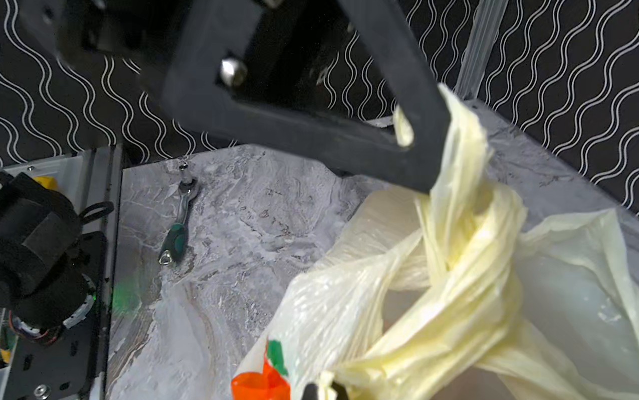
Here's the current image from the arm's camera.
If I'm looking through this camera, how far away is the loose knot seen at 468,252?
96 millimeters
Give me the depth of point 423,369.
93 millimeters
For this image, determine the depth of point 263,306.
381 millimeters
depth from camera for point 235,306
381 millimeters
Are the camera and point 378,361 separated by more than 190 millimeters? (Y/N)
N
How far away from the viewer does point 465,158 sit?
87 millimeters
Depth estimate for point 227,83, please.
91 millimeters
